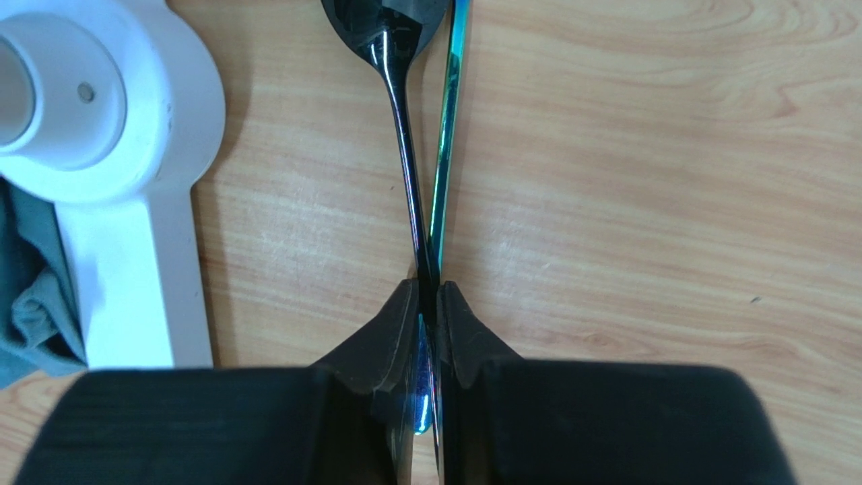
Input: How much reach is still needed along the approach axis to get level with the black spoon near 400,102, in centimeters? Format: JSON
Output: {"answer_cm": 3.4}
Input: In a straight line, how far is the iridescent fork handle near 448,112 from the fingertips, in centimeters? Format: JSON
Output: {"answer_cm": 6.0}
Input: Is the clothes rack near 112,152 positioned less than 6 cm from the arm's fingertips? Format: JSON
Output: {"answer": false}
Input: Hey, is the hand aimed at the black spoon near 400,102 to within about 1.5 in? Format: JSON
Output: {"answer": false}
